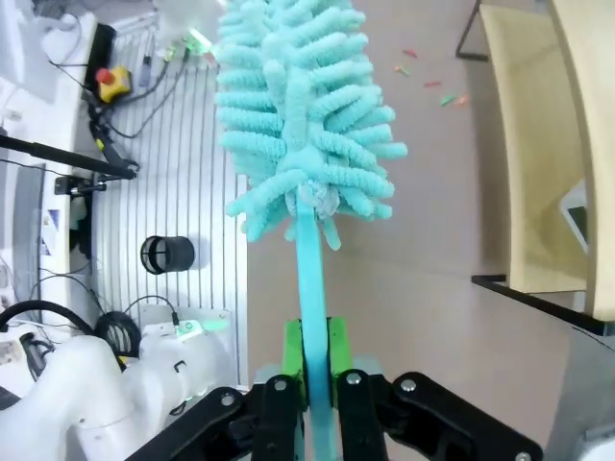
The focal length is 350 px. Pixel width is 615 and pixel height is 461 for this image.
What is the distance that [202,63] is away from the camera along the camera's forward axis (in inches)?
28.36

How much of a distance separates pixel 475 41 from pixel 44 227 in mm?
1029

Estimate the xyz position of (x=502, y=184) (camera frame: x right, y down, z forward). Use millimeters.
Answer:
(313, -88, 482)

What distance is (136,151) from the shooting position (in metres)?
0.78

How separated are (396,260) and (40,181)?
88.2 centimetres

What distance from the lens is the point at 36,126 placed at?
731mm

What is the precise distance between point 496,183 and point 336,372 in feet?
1.62

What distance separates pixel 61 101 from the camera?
72.0 centimetres

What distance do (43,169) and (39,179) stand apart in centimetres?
2.7

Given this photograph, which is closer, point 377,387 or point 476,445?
point 476,445

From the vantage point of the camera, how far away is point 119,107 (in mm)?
807

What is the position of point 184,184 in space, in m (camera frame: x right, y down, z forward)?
(-0.256, -0.123, 0.730)

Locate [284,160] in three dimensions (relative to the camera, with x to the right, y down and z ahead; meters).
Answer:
(-0.006, -0.031, 0.133)

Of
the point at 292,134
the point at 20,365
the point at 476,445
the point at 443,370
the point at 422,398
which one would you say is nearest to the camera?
the point at 476,445

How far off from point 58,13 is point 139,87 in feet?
1.40

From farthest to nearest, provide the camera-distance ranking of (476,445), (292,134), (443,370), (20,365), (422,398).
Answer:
(20,365), (443,370), (292,134), (422,398), (476,445)

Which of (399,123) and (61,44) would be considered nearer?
(399,123)

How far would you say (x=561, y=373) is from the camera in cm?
43.5

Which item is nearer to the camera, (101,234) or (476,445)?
(476,445)

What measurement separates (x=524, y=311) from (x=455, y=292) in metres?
0.12

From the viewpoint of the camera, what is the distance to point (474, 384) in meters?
0.49

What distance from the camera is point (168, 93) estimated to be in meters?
0.76

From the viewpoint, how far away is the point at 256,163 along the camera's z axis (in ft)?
0.47
